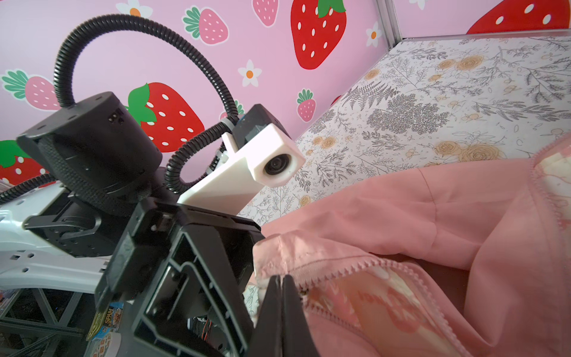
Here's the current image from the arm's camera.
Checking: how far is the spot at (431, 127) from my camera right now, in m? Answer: Roughly 0.359 m from the viewpoint.
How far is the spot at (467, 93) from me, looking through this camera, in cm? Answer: Close to 35.5 cm.
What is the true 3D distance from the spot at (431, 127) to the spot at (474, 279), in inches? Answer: 10.3 in or so.
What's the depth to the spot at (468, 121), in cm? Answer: Somewhere near 32.5 cm.
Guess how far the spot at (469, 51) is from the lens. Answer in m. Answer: It's roughly 0.406 m from the lens.
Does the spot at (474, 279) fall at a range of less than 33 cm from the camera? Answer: Yes
